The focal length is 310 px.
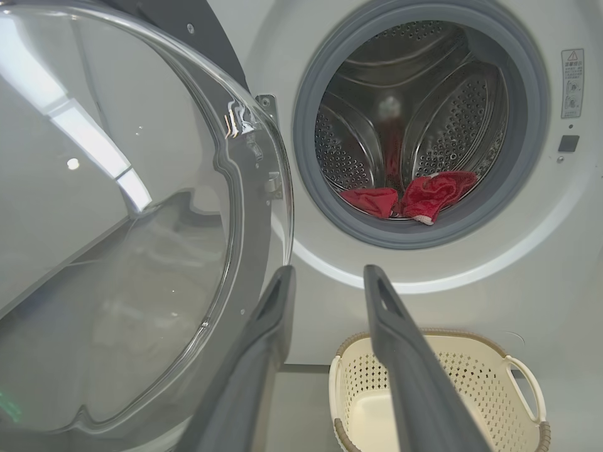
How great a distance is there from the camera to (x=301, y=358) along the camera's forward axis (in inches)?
22.66

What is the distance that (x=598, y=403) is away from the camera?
48.6 cm

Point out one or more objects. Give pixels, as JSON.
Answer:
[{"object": "glass bowl", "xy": [80, 220]}]

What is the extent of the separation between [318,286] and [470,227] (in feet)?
0.78

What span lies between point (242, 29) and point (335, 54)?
0.342 feet

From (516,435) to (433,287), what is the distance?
220 mm

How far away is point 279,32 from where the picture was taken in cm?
33.7

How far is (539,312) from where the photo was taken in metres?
0.46

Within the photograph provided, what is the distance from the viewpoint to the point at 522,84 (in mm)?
326

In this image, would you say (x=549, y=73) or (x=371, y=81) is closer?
(x=549, y=73)

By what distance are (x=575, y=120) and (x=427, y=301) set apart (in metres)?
0.31

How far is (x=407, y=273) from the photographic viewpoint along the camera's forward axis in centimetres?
47.4

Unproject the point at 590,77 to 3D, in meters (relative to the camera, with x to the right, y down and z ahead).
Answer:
(0.323, -0.167, 0.311)

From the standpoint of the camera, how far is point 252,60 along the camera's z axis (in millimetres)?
348

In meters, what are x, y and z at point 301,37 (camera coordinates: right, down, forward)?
(-0.001, -0.210, 0.340)

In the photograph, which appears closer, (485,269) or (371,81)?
(485,269)

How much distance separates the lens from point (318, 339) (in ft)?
1.78

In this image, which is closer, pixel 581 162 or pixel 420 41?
pixel 581 162
